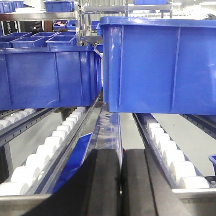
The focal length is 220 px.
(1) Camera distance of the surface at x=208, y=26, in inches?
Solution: 14.9 in
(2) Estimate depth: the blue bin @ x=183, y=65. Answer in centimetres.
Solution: 40.8 cm
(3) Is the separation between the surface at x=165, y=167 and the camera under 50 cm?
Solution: yes
